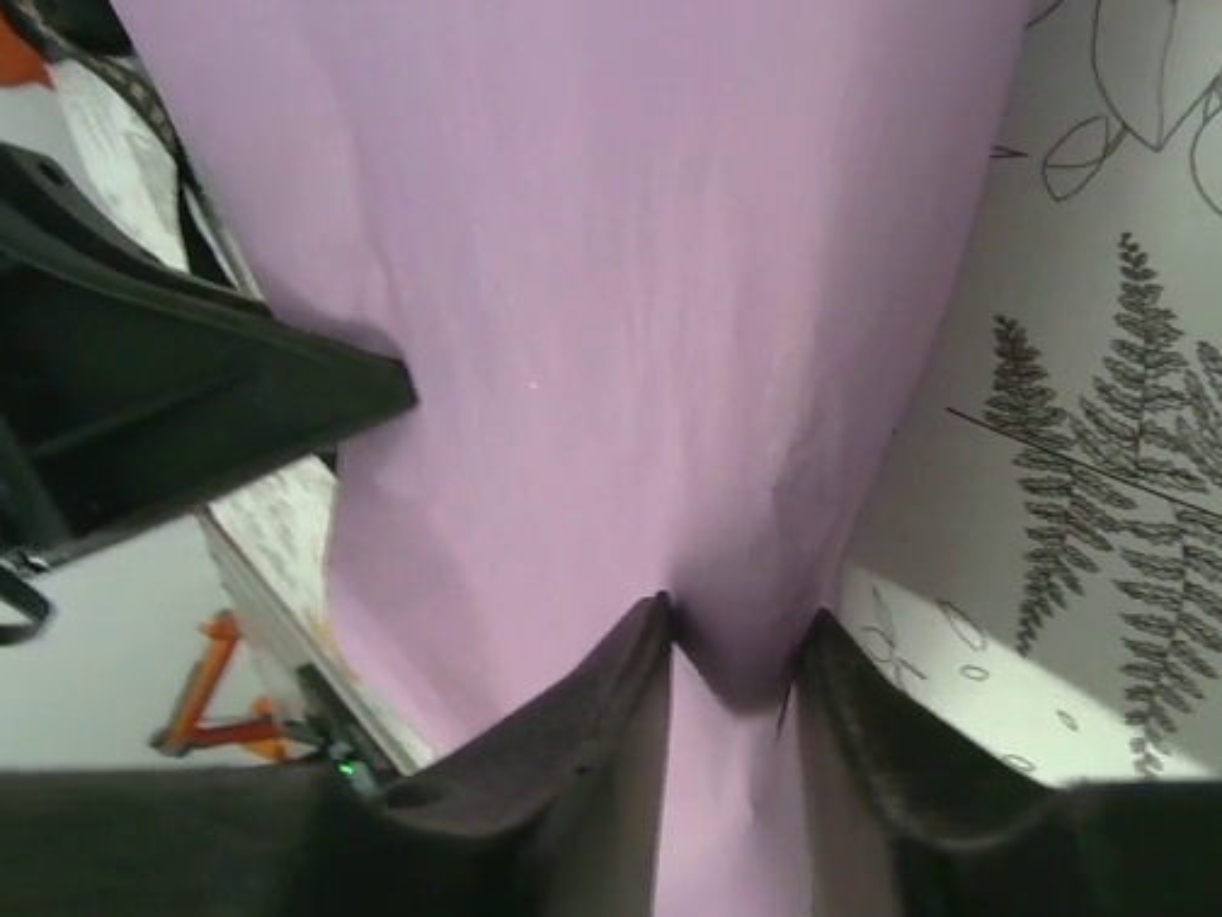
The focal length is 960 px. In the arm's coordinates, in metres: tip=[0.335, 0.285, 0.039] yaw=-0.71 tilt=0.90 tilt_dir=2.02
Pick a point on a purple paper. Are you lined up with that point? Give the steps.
Purple paper: pixel (643, 178)
Where the gripper would land if lowered straight down: (742, 617)
Error right in the image ~ -0.032 m
Error up in the image ~ 0.061 m
Image right, in the arm's axes = (cos(yaw), sin(yaw)) = (cos(-0.71), sin(-0.71)) = (0.758, -0.652)
Image up, in the arm's axes = (-sin(yaw), cos(yaw)) = (0.652, 0.758)
Move = error right * image right + error up * image up = -0.032 * (0.758, -0.652) + 0.061 * (0.652, 0.758) = (0.016, 0.067) m
Goal = tip + move = (0.335, 0.285) + (0.016, 0.067) = (0.351, 0.352) m
Length of the move = sqrt(0.016**2 + 0.067**2) = 0.069 m
Lined up (within 0.02 m)? 0.069 >= 0.02, so no
